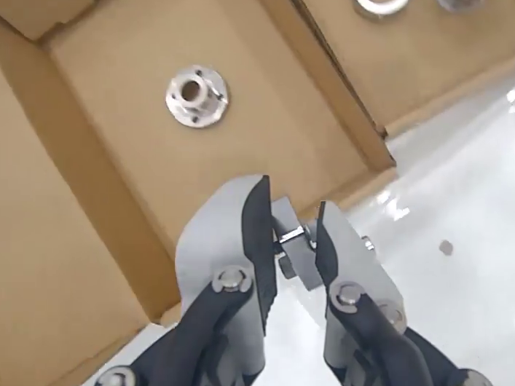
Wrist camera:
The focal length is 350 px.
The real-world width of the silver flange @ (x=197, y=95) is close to 0.056 meters.
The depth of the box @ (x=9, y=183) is 0.281 meters.
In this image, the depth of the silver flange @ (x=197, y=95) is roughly 0.314 meters.
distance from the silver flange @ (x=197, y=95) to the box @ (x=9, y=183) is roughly 0.174 meters
